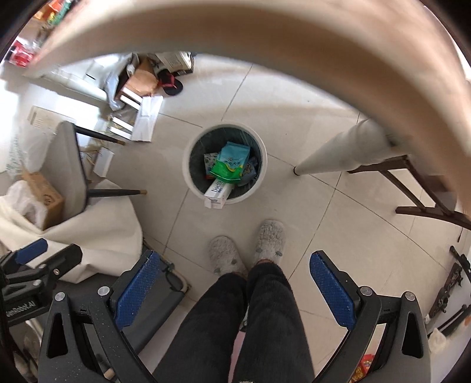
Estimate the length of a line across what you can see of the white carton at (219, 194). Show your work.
Actual span ≈ 5.9 cm
Edges: (208, 188), (226, 199)
Span in pixels = √((226 − 208)² + (199 − 188)²) = 21 px
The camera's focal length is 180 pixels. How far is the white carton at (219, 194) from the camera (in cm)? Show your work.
Distance from the camera = focal length × actual span / span in pixels = 180 × 5.9 / 21 = 50.6 cm
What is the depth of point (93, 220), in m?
0.501
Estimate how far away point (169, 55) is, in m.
0.603
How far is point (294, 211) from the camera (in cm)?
74.9
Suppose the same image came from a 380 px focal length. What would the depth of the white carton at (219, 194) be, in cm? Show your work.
Distance from the camera = focal length × actual span / span in pixels = 380 × 5.9 / 21 = 106.8 cm
